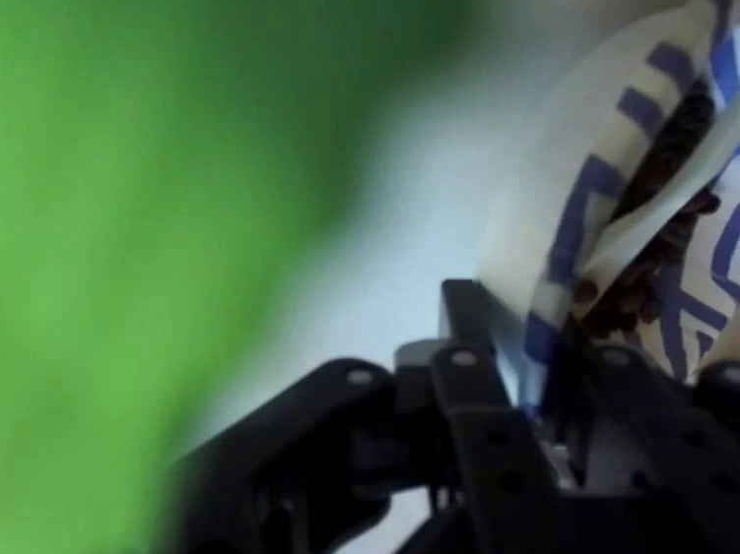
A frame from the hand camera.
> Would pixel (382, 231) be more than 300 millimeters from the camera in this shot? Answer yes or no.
no
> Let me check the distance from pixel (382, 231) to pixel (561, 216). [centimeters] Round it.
My estimate is 6 centimeters.
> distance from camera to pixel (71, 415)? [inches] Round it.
Its depth is about 7 inches.
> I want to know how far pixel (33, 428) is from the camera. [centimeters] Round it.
Maybe 17 centimeters.
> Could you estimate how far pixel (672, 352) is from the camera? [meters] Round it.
Close to 0.23 meters.
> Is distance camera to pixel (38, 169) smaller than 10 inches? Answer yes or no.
yes
